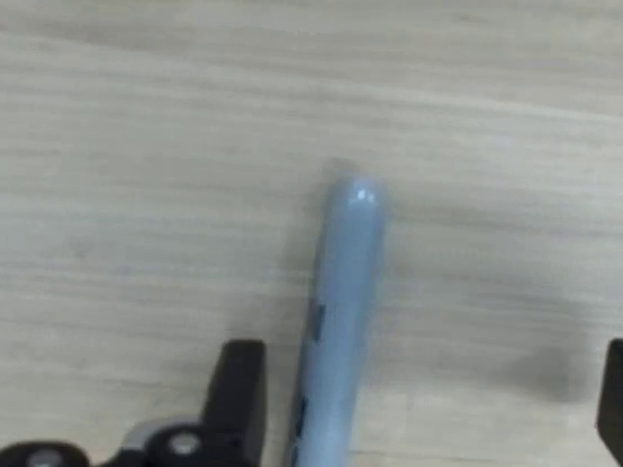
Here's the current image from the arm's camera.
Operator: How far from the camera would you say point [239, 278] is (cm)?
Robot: 15.8 cm
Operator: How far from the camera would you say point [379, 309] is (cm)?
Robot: 16.4 cm
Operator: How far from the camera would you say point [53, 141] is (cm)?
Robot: 14.7 cm
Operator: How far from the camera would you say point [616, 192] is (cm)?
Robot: 16.7 cm
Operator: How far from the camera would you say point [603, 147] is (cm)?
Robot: 16.5 cm
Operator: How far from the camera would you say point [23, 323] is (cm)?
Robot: 15.2 cm
